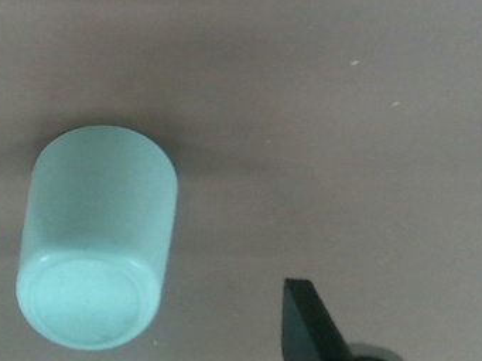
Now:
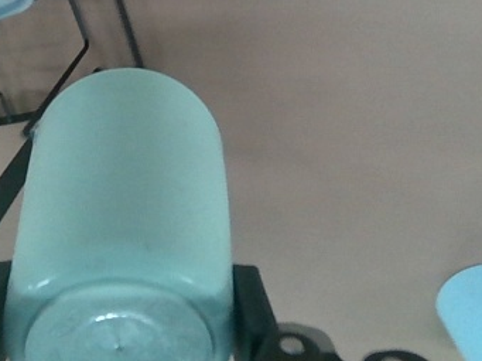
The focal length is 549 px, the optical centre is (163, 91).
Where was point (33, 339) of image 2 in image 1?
moved
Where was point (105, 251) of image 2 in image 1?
moved
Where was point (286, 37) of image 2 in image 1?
out of view
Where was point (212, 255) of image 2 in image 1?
moved
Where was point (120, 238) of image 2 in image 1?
moved
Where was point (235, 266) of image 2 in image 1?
on the gripper
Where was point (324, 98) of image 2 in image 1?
out of view
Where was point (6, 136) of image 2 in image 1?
out of view
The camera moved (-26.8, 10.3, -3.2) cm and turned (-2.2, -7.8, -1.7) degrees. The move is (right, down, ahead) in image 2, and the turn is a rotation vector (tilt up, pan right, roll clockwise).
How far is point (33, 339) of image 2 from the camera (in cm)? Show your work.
In image 1: it moved, so can't triangulate
Estimated depth ~ 13.0 cm
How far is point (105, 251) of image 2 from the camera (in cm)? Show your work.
In image 1: it moved, so can't triangulate
Estimated depth ~ 12.9 cm
